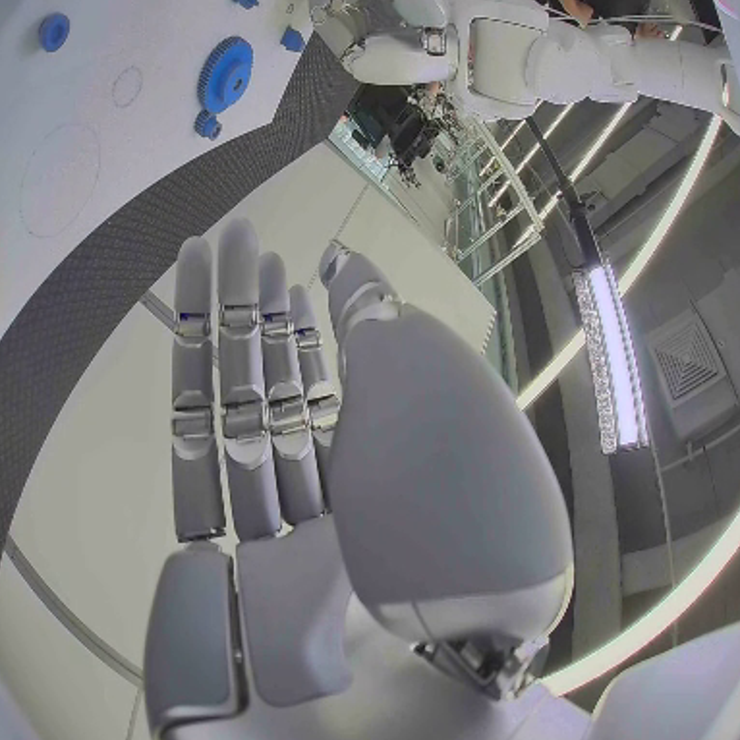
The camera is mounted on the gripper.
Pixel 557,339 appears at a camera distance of 2.20 m.
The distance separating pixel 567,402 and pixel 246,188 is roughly 2.70 m.
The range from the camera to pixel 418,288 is 1.31 m.
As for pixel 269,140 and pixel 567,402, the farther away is pixel 567,402.
